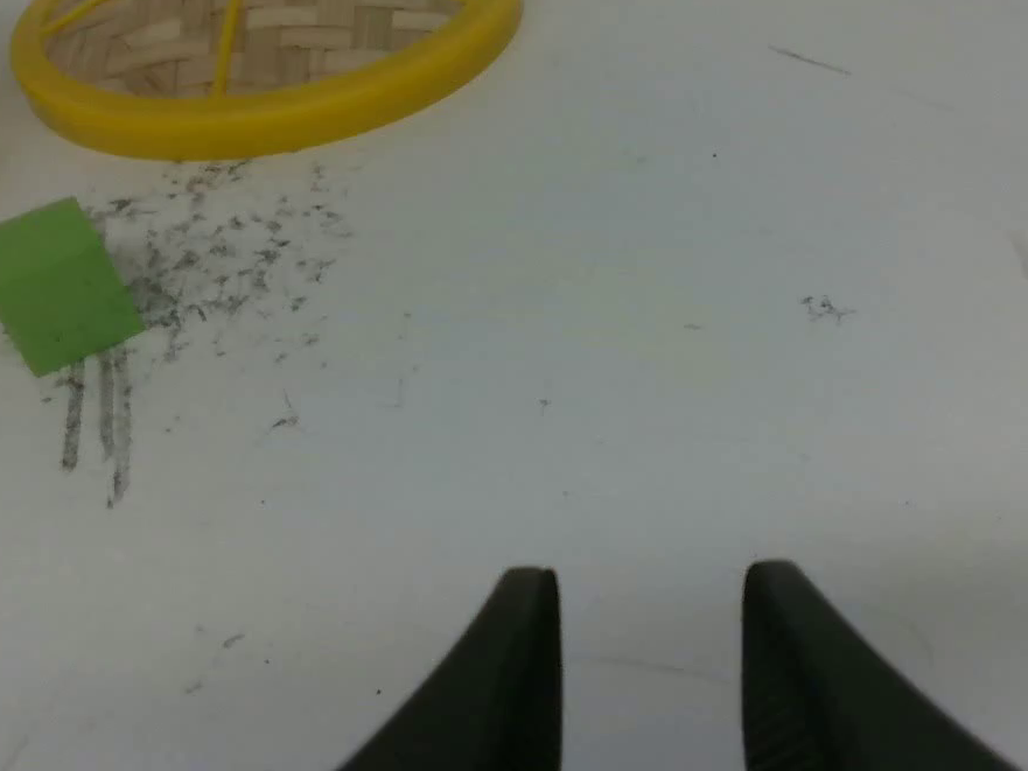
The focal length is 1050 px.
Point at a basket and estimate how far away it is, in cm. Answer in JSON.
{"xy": [221, 43], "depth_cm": 36.8}
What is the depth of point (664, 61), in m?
0.377
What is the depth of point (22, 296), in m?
0.268
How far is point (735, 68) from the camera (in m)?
0.370
